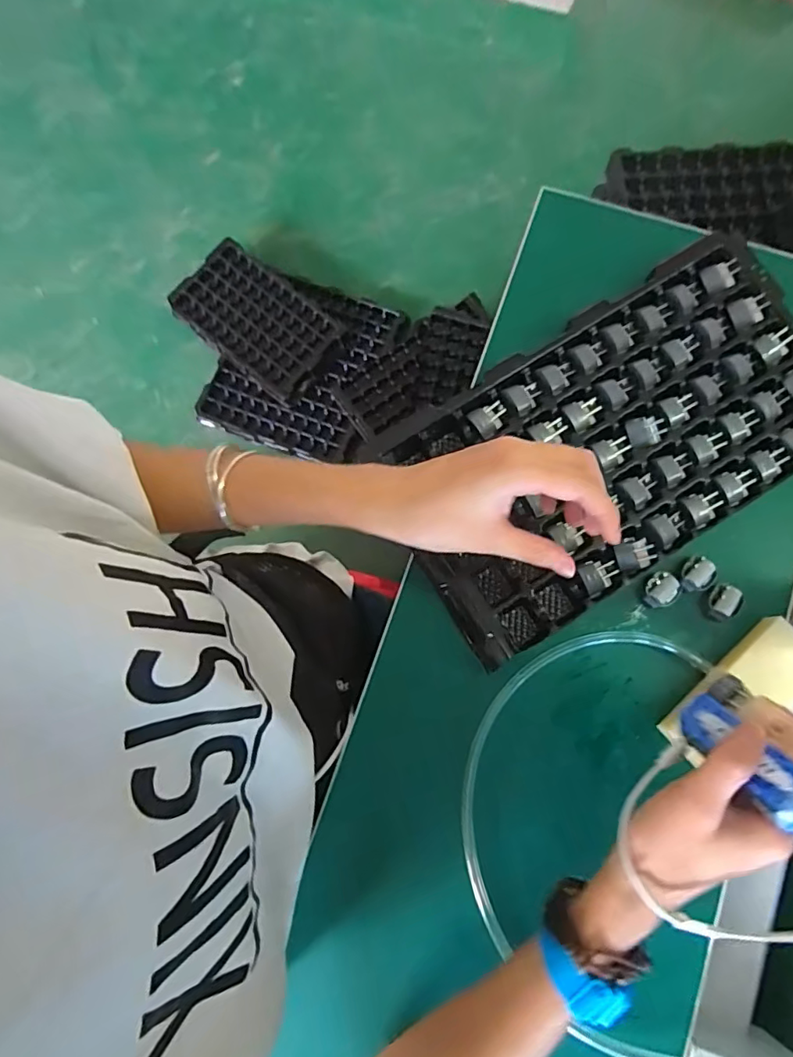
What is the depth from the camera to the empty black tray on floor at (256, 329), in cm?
120.2
